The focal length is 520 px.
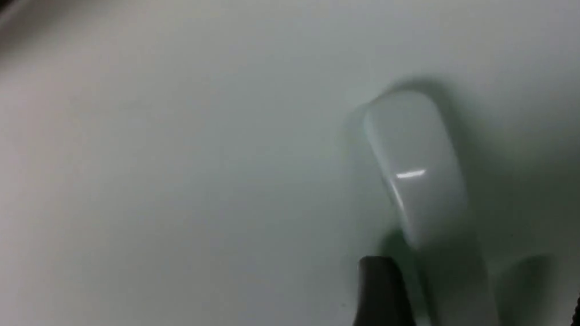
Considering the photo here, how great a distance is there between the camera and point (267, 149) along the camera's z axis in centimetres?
11.8

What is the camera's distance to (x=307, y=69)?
119 mm

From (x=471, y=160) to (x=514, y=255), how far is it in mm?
27

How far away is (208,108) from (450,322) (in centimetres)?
7.3

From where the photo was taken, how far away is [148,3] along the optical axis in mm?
113

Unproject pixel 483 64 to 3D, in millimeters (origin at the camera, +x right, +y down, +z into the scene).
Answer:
(47, -24, 126)

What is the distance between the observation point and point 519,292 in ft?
0.42

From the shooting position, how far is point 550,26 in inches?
5.04

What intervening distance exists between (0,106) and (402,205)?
8.7cm

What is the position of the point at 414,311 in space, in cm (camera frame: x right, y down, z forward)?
(3.0, 3.6, 12.3)

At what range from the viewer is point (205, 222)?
0.380 feet

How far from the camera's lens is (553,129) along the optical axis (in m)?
0.13

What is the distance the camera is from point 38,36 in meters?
0.11

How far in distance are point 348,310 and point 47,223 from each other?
0.229ft

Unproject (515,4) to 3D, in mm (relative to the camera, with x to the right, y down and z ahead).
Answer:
(55, -39, 126)

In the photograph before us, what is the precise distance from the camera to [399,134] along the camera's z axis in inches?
4.57

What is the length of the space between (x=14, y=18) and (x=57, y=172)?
0.108 ft
